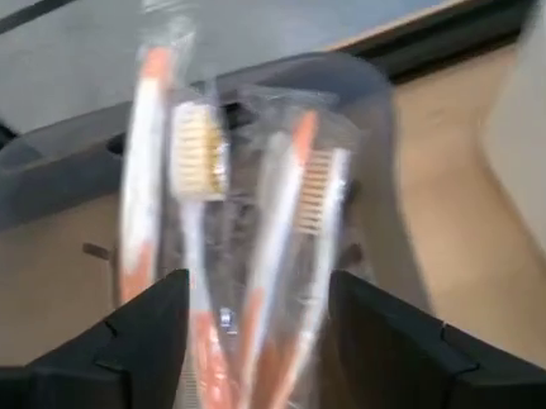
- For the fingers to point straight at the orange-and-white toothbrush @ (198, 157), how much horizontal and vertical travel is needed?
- 17 millimetres to the left and 30 millimetres up to line up with the orange-and-white toothbrush @ (198, 157).
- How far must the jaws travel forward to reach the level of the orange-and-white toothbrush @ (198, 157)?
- 26 millimetres in the pointing direction.
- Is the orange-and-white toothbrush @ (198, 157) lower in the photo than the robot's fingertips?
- No.
